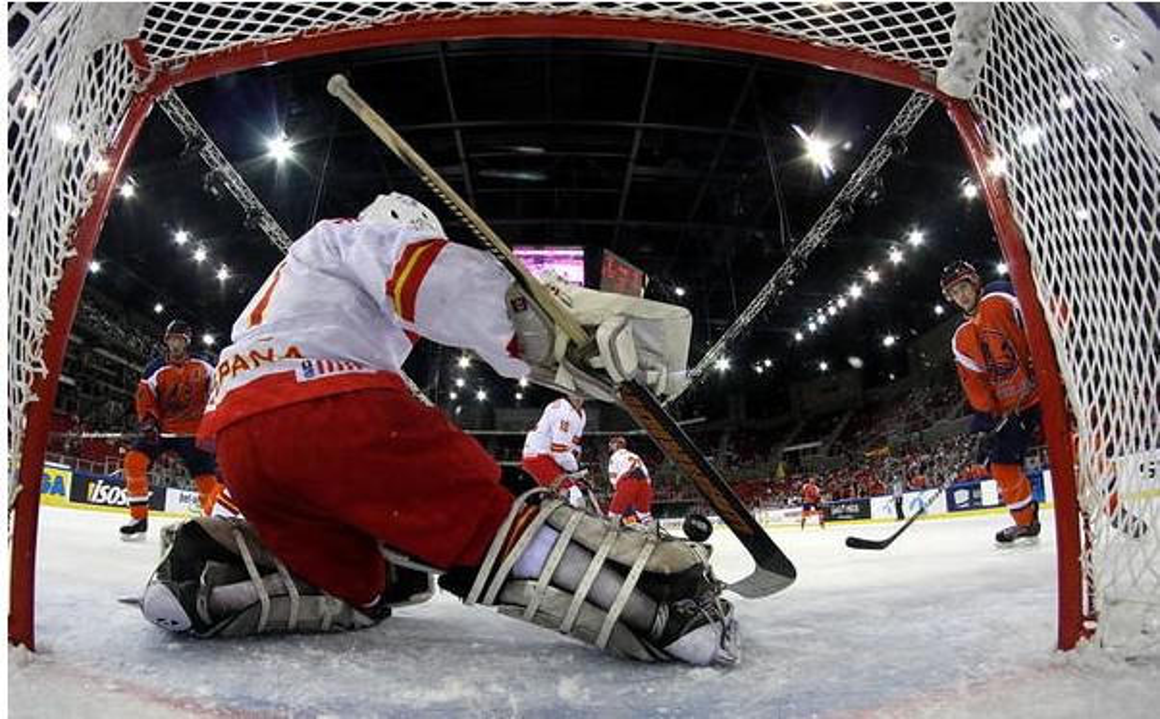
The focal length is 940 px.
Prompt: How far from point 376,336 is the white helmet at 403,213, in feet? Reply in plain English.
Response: ~1.5 ft

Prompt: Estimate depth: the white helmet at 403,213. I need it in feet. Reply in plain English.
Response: Depth: 8.8 ft.

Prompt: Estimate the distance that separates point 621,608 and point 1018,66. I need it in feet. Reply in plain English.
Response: About 5.5 ft apart.

